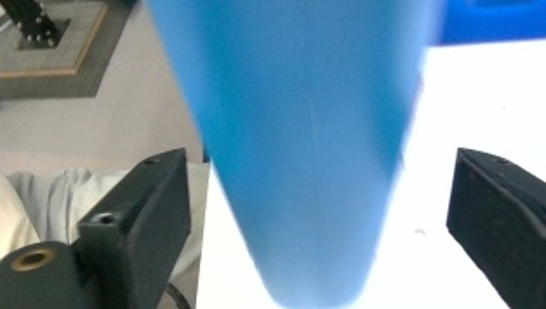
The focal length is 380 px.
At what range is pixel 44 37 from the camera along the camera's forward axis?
1.49m

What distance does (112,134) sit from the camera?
124.3cm

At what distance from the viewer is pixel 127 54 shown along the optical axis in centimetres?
145.3

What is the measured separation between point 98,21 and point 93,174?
1.31 metres

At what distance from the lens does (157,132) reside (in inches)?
48.06

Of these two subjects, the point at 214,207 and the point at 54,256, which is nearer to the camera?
the point at 54,256

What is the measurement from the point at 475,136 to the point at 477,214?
0.26 meters

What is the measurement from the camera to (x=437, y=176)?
0.30m

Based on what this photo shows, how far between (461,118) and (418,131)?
41 mm

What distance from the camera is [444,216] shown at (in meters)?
0.28

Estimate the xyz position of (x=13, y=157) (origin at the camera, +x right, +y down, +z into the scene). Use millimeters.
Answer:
(-840, 8, 1241)

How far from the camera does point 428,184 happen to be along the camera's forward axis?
29.5 cm

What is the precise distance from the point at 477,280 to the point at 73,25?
173.8 centimetres

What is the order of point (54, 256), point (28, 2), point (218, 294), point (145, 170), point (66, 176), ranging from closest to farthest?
point (54, 256) < point (145, 170) < point (218, 294) < point (66, 176) < point (28, 2)

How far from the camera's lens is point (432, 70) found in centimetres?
35.9

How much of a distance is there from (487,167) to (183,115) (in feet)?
4.00

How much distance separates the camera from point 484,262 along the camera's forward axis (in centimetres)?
8.6

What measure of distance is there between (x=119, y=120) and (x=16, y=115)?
1.302ft

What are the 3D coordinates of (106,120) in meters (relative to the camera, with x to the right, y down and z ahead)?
(-0.555, -0.114, 1.279)

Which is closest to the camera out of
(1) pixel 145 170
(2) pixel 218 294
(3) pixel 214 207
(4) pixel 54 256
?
(4) pixel 54 256

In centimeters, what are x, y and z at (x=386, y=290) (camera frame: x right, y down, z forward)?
(7.8, 9.3, 25.6)

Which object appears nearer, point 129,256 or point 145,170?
point 129,256

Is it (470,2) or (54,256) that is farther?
(470,2)
